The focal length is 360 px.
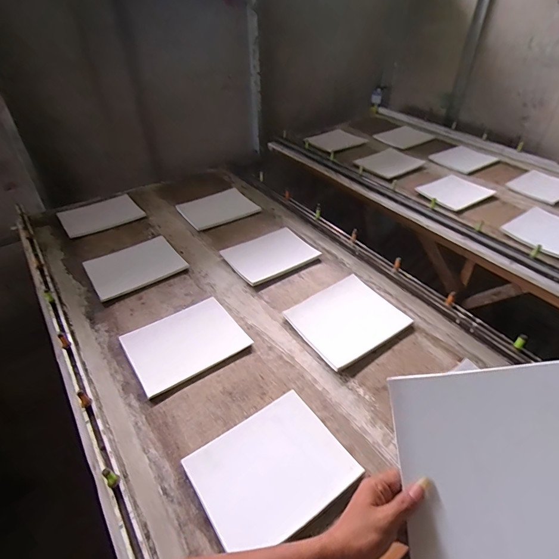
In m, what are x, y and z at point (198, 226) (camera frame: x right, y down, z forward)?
(-0.280, -0.183, 1.236)

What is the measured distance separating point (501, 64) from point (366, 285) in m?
1.52

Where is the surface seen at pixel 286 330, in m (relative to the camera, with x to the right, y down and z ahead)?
(0.018, 0.132, 0.935)

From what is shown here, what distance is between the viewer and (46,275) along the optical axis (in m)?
1.01

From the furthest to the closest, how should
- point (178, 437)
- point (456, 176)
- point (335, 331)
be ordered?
point (456, 176) → point (335, 331) → point (178, 437)

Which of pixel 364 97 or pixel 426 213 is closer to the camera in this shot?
pixel 426 213

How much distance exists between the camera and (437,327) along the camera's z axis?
3.078 ft

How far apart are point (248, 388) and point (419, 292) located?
1.776 ft

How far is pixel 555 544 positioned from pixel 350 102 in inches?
87.31

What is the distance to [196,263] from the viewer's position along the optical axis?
1111mm

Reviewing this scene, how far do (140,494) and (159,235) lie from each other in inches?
30.77

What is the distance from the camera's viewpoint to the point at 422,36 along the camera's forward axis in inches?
77.79

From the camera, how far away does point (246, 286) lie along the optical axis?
41.22 inches

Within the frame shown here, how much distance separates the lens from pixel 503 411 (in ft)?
1.41

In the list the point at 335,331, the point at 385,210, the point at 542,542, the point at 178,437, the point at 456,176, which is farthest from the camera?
the point at 385,210

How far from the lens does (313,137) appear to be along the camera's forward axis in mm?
1626

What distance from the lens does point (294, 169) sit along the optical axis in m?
1.87

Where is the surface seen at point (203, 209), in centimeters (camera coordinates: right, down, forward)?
(-27.1, -25.0, 128.3)

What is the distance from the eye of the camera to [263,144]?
6.646 ft

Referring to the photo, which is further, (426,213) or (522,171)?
(522,171)

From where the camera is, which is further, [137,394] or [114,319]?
[114,319]

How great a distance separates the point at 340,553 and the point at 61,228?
46.28 inches
